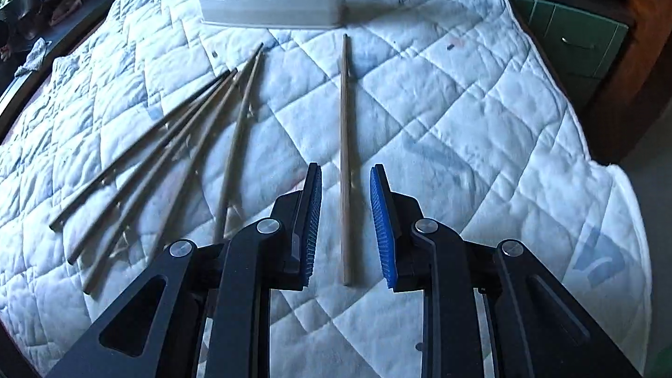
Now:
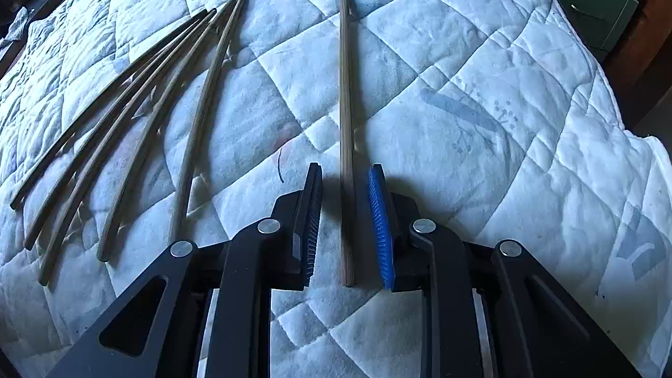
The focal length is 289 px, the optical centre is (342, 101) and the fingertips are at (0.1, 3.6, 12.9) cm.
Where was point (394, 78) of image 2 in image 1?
[383, 131]
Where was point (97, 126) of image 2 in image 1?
[139, 165]
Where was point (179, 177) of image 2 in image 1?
[217, 207]
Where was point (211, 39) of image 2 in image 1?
[235, 96]
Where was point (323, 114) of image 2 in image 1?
[328, 161]
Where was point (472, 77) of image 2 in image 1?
[447, 127]
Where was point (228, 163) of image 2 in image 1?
[256, 197]
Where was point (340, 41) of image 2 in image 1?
[340, 100]
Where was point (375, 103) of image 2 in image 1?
[368, 152]
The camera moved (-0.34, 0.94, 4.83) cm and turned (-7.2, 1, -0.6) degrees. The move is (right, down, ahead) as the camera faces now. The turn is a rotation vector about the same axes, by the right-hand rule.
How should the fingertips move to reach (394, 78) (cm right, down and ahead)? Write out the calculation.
In image 1: (383, 131)
Lens distortion: small
Corrected for the turn = (383, 131) rotated by (7.2, -1, 0.6) degrees = (378, 95)
Shift in y = 95 - 78 = 17 px
Pixels from centre = 95 - 101 = -6 px
Depth = (focal length * move down - pixels from centre * move ahead) / shift = (289 * 0.94 - (-6) * 4.83) / 17 = (271.66 - (-28.98)) / 17 = 300.64 / 17 = 17.7 cm
Right of the camera = (x - centre x) * depth / focal length = (394 - 342) * 17.7 / 289 = 3.2 cm
Down from the camera = (y - centre y) * depth / focal length = (78 - 101) * 17.7 / 289 = -1.4 cm
Offset = (right, down, depth) - fingertips = (3.2, -1.4, 17.7) - (0.1, 3.6, 12.9) = (3.1, -5.0, 4.8) cm
Is that point where the fingertips would close? no
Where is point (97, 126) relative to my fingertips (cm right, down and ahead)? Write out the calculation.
In image 1: (139, 165)
Lens distortion: too large to triangulate
Depth by eye: about 13.8 cm
Right of the camera: about -16.1 cm
Down from the camera: about 1.7 cm
Offset = (right, down, depth) - fingertips = (-16.1, 1.7, 13.8) - (0.1, 3.6, 12.9) = (-16.2, -1.9, 0.9) cm
Is that point where the fingertips would close? no
